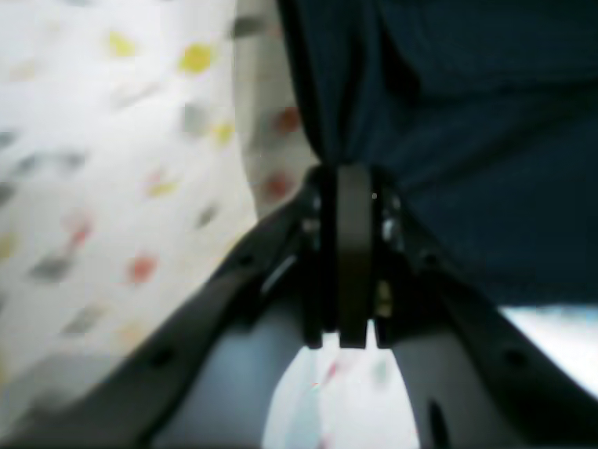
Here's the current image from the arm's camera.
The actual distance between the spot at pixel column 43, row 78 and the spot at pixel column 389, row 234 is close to 12.8 cm.
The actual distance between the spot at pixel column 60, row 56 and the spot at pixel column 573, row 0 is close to 18.3 cm.
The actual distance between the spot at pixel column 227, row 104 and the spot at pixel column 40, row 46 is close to 6.4 cm.
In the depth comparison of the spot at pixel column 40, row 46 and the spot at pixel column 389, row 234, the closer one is the spot at pixel column 389, row 234.
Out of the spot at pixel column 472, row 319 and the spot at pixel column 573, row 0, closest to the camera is the spot at pixel column 472, row 319.
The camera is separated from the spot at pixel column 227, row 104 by 15.0 cm.
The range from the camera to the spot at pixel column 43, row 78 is 14.9 cm.
